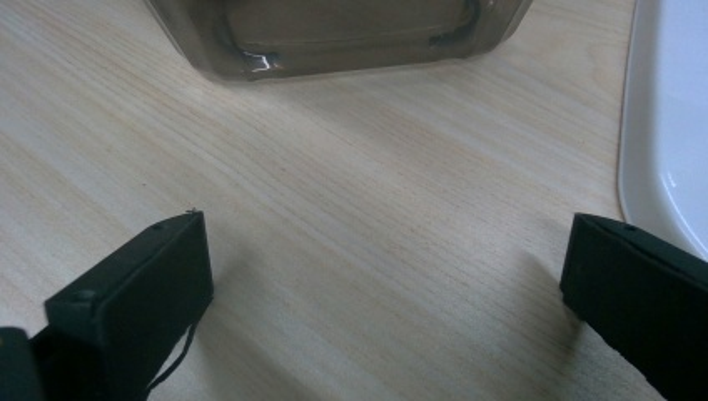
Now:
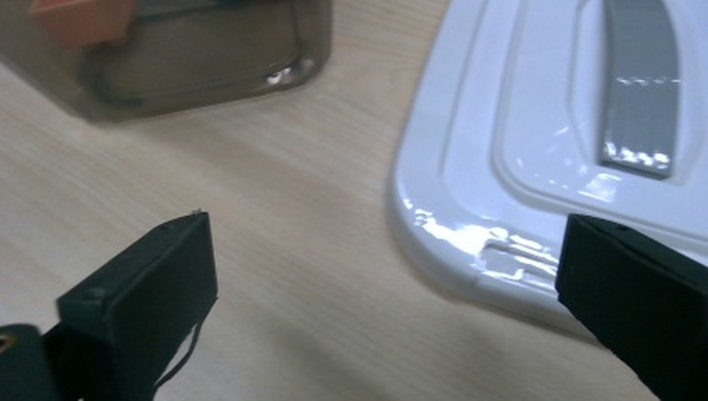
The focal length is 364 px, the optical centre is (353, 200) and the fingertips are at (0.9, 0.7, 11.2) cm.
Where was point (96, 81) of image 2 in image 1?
[215, 26]
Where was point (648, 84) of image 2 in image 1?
out of view
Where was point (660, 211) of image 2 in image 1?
out of view
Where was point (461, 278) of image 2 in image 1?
out of view
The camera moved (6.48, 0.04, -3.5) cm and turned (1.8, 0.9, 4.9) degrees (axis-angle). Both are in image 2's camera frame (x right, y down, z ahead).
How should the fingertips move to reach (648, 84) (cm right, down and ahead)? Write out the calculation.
Same point in image 1: out of view, so can't triangulate
Depth by eye ≈ 14.9 cm
Right of the camera = (x - centre x) · depth / focal length = (648 - 353) · 14.9 / 364 = 12.1 cm
Down from the camera = (y - centre y) · depth / focal length = (84 - 200) · 14.9 / 364 = -4.7 cm
Offset = (right, down, depth) - fingertips = (12.1, -4.7, 14.9) - (0.9, 0.7, 11.2) = (11.2, -5.4, 3.7) cm
Would the fingertips close on that exact spot? no
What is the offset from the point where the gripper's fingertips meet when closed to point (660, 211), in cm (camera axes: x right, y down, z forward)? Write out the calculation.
Same point in image 1: out of view, so can't triangulate
Depth by eye ≈ 12.7 cm
Right of the camera = (x - centre x) · depth / focal length = (660 - 353) · 12.7 / 364 = 10.7 cm
Down from the camera = (y - centre y) · depth / focal length = (211 - 200) · 12.7 / 364 = 0.4 cm
Offset = (right, down, depth) - fingertips = (10.7, 0.4, 12.7) - (0.9, 0.7, 11.2) = (9.8, -0.3, 1.5) cm
Would the fingertips close on that exact spot? no
